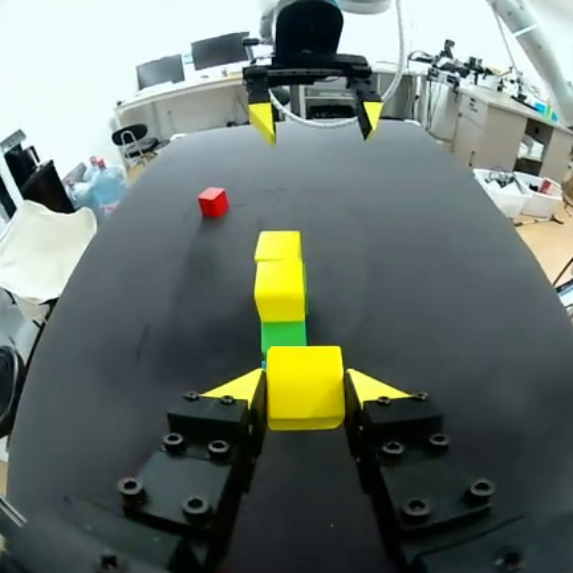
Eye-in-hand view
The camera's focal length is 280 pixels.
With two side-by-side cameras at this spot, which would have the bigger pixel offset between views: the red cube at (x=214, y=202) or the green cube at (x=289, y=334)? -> The green cube.
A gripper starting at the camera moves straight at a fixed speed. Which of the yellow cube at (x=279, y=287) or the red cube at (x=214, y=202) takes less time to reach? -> The yellow cube.
